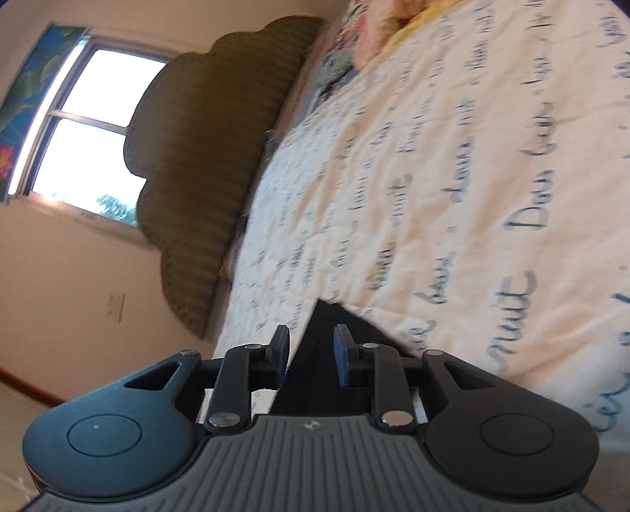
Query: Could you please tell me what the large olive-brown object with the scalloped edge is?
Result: A padded headboard
Query: Estimate the camera's range to the point at (361, 153).
Result: Roughly 305 millimeters
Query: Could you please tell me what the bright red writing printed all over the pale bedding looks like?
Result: The writing on the pale bedding is actually blue, not red, and it is in a cursive style.
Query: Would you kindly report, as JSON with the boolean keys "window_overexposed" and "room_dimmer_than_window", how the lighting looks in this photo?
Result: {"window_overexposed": true, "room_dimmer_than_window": true}
